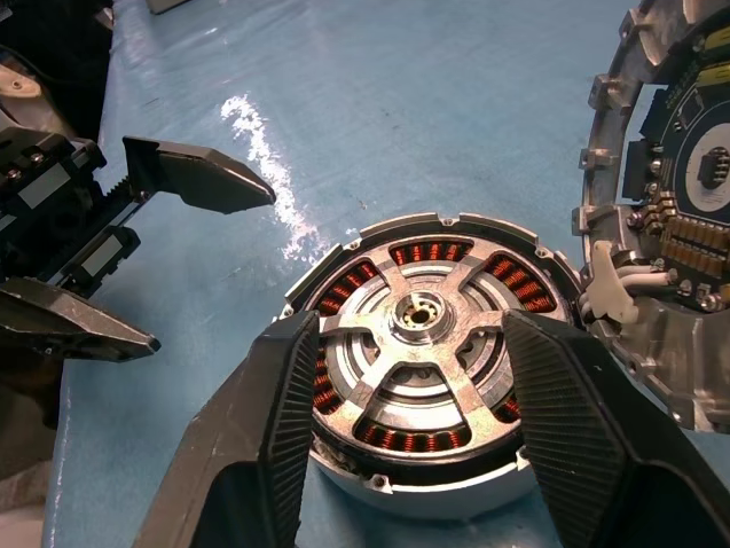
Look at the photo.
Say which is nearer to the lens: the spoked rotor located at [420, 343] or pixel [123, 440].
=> The spoked rotor located at [420, 343] is nearer the lens.
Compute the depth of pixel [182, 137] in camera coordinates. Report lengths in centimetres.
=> Depth: 34.8 centimetres.
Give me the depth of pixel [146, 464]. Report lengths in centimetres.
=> I'd estimate 15.9 centimetres.
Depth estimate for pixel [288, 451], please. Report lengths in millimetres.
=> The camera is 71 millimetres from pixel [288, 451].
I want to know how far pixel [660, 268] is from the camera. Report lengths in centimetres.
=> Approximately 9.9 centimetres.
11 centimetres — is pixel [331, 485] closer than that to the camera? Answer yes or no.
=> no
